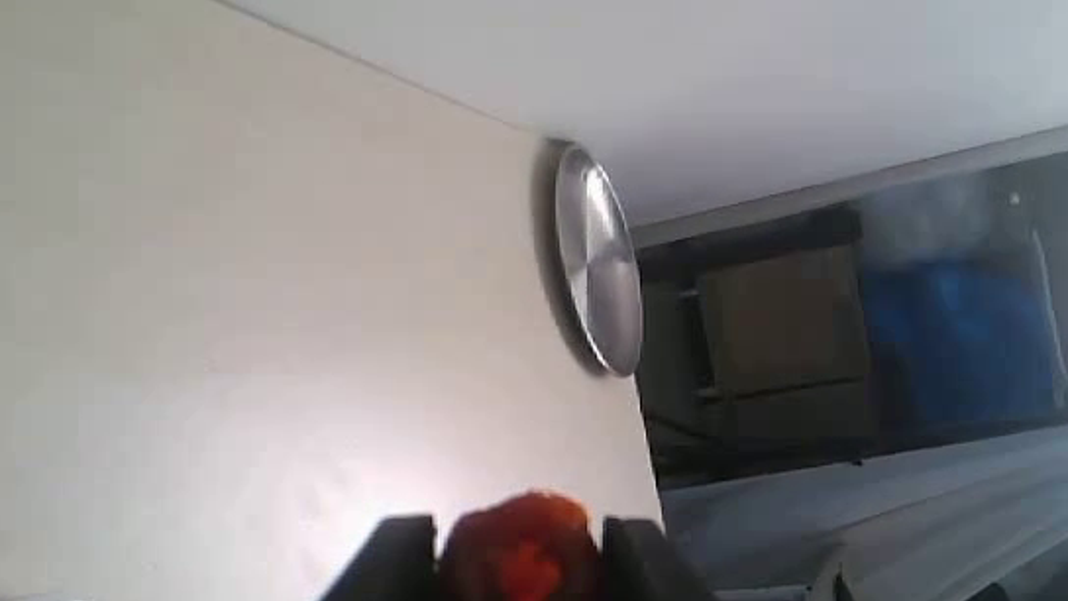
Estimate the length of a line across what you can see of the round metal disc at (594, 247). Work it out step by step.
Real span ≈ 20.9 cm
Edge pixels: (569, 145), (626, 374)
Span in the image = √((626 - 569)² + (374 - 145)²) = 236 px
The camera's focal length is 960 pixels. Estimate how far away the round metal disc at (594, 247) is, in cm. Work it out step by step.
Depth = focal length · real span / span in the image = 960 · 20.9 / 236 = 85.0 cm
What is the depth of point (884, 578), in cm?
209.2
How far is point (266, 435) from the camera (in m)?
0.398
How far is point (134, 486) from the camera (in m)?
0.329
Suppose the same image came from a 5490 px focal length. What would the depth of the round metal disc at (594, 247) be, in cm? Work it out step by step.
Depth = focal length · real span / span in the image = 5490 · 20.9 / 236 = 486.2 cm
